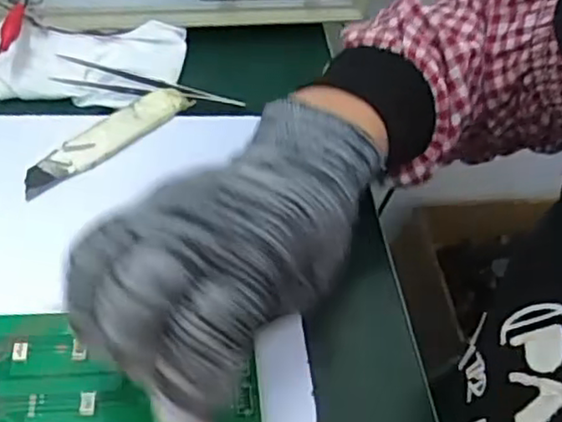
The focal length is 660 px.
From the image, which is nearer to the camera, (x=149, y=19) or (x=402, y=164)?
(x=402, y=164)

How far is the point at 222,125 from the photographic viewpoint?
41.4 cm

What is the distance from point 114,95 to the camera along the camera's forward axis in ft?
1.377

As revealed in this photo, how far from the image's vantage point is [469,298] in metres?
1.025

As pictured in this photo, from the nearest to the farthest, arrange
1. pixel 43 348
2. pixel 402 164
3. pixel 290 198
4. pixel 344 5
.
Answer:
pixel 290 198 → pixel 43 348 → pixel 402 164 → pixel 344 5

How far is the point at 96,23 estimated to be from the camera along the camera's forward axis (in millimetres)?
443

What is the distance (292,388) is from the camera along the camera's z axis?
1.031 feet

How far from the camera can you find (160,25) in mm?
445

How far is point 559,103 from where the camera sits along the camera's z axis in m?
0.342

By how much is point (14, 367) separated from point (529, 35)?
29.7cm

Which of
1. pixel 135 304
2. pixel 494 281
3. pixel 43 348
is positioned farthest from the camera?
pixel 494 281

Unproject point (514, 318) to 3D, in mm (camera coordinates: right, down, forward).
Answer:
(97, 45, 280)

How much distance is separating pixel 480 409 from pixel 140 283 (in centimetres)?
15.2

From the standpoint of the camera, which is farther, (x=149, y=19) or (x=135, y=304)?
(x=149, y=19)

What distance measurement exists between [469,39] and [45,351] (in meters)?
0.267

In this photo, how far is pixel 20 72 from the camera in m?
0.416

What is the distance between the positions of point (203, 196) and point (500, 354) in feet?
0.462

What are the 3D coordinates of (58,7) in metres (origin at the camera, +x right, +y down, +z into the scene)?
(-0.147, -0.134, 0.433)

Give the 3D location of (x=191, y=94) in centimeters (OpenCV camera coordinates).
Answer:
(-5.7, -7.4, 42.1)

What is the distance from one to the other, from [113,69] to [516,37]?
241mm

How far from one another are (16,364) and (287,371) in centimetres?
12.5

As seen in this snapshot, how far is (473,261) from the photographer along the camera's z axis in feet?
3.501

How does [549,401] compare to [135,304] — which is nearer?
[135,304]
